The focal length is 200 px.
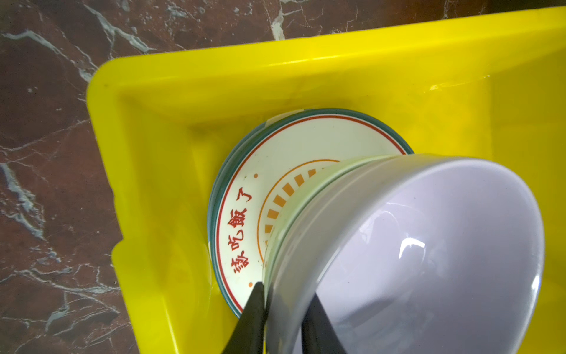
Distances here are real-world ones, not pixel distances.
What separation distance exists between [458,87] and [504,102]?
5.2 centimetres

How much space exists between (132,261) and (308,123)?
139 mm

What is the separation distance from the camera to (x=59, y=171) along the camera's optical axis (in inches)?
6.89

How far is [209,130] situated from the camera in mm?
184

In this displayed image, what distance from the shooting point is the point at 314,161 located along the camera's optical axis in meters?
0.177

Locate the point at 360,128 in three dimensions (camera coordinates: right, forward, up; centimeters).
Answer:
(6.6, 16.9, 3.8)

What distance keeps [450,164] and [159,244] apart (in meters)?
0.137

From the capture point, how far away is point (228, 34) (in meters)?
0.186

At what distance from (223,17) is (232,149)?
0.375 ft

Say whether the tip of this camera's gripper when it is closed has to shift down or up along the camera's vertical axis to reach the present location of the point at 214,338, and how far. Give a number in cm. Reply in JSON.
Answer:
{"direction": "down", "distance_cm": 6.6}

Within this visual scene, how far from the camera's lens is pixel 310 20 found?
7.74 inches

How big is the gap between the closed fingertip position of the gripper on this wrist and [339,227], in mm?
47

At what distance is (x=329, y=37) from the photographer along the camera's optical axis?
10.3 cm

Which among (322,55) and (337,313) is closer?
(322,55)

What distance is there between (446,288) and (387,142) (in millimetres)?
109

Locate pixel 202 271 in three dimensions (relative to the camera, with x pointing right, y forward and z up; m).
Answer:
(-0.064, 0.157, -0.070)

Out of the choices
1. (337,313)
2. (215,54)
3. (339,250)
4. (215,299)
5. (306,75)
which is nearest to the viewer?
(339,250)

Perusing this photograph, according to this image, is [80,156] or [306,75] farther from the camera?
[80,156]

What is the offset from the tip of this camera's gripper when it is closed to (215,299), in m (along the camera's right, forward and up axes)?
(-0.058, 0.079, -0.050)

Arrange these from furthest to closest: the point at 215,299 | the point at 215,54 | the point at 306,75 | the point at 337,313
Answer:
the point at 215,299
the point at 337,313
the point at 306,75
the point at 215,54

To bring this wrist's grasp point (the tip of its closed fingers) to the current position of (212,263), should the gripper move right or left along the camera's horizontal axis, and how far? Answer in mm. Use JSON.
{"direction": "left", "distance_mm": 54}

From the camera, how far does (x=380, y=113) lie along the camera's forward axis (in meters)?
0.211

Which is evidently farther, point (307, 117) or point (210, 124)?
point (210, 124)

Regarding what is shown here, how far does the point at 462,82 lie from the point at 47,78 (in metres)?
0.406

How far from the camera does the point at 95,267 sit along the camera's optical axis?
0.612ft

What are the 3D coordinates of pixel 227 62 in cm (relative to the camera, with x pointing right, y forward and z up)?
(-2.7, 9.6, 5.1)

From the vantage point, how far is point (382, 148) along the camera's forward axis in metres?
0.176
